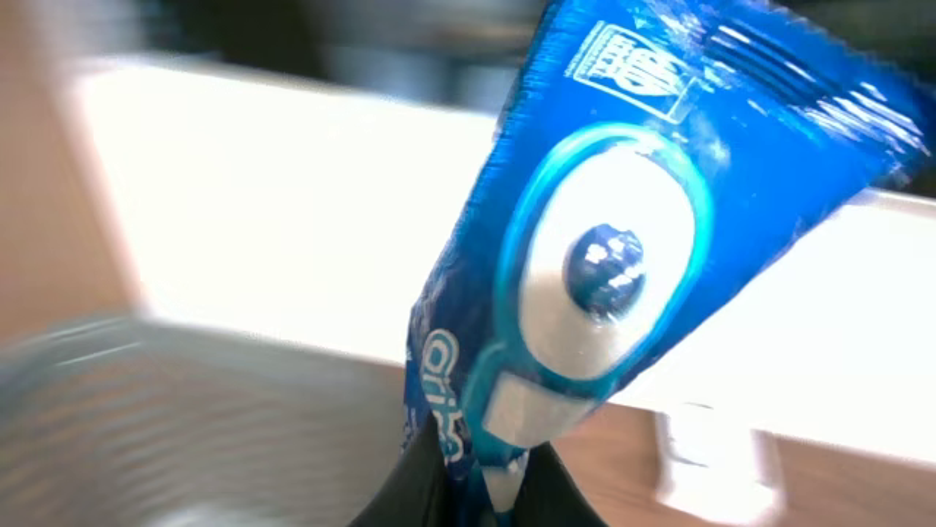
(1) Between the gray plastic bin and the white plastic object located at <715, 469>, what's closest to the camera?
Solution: the gray plastic bin
